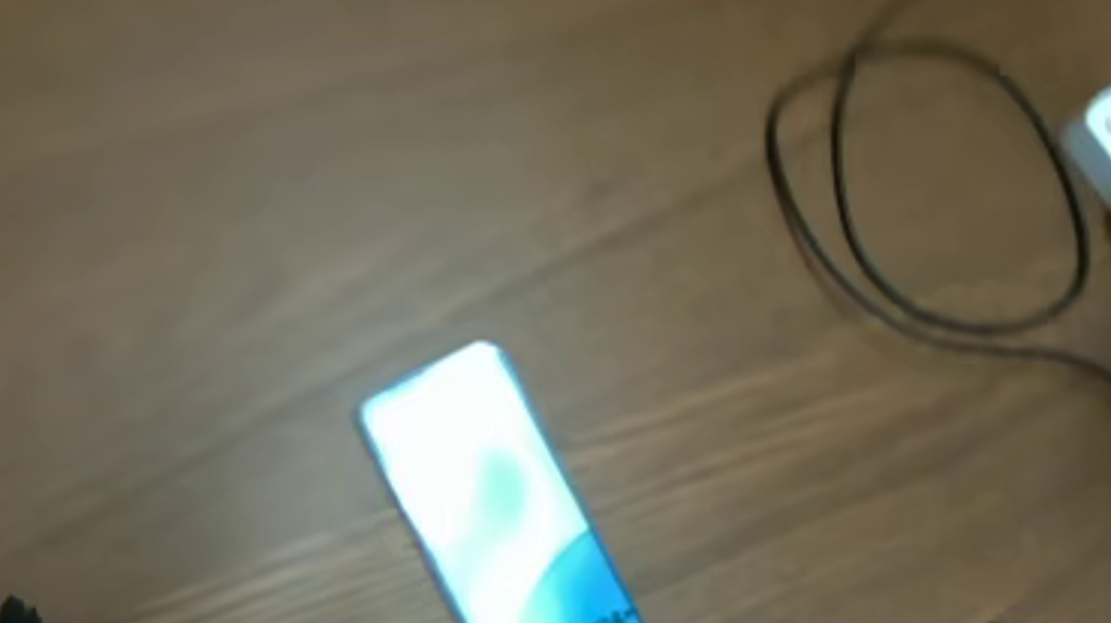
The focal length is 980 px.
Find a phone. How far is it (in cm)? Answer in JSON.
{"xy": [480, 489], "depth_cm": 46.2}
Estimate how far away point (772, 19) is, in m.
0.584
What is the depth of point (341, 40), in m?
0.513
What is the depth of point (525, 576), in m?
0.456
